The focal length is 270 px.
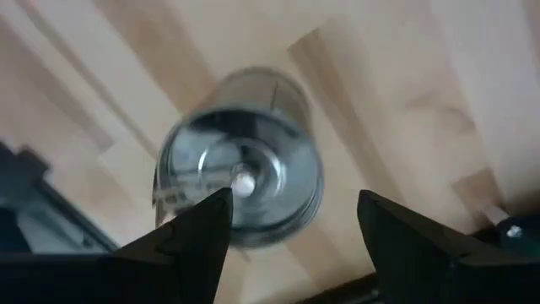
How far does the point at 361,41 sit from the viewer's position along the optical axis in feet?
0.576

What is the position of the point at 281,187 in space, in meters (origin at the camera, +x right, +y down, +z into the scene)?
(0.005, 0.016, 0.126)

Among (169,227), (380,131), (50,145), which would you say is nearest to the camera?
(169,227)

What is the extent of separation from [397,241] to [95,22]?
0.215 m

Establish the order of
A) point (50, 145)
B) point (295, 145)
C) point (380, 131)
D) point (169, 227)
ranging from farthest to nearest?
point (50, 145) > point (380, 131) > point (295, 145) > point (169, 227)

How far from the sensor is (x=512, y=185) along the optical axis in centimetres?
21.2

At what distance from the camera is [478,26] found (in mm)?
168

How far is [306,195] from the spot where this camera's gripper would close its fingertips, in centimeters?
1.8

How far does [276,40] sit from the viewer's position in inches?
7.01

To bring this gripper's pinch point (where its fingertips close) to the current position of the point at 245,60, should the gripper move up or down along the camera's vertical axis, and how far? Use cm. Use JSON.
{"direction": "up", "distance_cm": 8.1}

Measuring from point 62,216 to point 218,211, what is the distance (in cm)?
24.4

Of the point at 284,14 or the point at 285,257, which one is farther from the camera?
the point at 285,257

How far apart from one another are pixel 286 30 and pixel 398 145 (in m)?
0.116

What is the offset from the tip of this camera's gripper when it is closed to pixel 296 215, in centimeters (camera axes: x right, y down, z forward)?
(0.2, 1.2, 2.1)

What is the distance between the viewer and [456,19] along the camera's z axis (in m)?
0.167

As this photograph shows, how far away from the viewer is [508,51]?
173mm

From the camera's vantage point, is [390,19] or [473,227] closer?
[390,19]

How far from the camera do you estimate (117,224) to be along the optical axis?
0.252 metres

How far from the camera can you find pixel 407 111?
0.193 meters

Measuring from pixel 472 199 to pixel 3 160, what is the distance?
38.8cm

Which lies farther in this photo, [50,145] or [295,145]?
[50,145]

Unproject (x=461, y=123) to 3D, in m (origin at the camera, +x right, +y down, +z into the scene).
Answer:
(0.137, -0.021, 0.194)

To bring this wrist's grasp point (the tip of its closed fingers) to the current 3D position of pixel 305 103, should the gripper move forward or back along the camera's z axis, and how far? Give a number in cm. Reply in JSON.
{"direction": "forward", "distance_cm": 8.5}

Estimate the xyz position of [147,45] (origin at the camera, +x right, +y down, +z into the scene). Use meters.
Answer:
(-0.084, -0.073, 0.184)

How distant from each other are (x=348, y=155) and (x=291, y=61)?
0.271 ft

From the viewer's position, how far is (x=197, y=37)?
0.180 meters

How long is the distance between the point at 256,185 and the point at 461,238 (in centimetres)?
7.9
